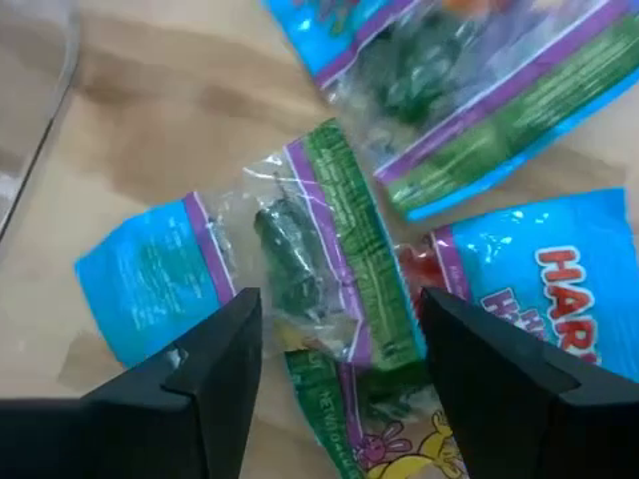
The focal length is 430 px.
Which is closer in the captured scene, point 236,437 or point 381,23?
point 236,437

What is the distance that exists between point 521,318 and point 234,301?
0.233 feet

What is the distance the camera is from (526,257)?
0.110m

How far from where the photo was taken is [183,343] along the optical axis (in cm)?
7.3

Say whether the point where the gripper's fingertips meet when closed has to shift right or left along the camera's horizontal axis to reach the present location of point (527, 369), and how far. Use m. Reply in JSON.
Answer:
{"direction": "right", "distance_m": 0.023}

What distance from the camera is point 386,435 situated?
11.4 cm

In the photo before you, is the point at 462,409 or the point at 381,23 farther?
the point at 381,23

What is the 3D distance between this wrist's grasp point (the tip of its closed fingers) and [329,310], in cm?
0.6

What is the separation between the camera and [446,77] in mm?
117

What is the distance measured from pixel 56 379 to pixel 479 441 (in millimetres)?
131

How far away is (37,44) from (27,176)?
50 millimetres

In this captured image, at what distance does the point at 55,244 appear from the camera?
146 millimetres

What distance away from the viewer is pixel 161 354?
6.9 centimetres

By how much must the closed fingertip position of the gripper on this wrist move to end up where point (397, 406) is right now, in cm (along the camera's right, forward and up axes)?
(1.2, 0.4, -2.6)

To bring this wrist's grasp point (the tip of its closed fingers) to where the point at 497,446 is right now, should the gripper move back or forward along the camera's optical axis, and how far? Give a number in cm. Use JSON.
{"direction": "back", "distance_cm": 3.5}

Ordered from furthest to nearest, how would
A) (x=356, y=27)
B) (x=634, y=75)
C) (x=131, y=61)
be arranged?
(x=131, y=61)
(x=356, y=27)
(x=634, y=75)

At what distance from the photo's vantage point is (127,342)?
0.127 metres

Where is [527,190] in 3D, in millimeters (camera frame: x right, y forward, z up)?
(58, 121, 13)

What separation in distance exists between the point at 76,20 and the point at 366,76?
0.363 feet

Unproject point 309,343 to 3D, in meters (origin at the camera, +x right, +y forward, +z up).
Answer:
(-0.003, 0.112, -0.027)

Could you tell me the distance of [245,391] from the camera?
84 millimetres

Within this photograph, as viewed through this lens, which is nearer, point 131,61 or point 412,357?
point 412,357

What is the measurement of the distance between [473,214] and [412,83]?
4.0 cm

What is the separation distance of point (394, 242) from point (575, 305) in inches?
1.89

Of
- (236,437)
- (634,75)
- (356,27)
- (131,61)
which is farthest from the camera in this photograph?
(131,61)

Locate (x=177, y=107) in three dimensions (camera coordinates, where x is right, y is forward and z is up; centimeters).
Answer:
(-4.7, 14.3, 4.4)

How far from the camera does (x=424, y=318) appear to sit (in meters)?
0.105
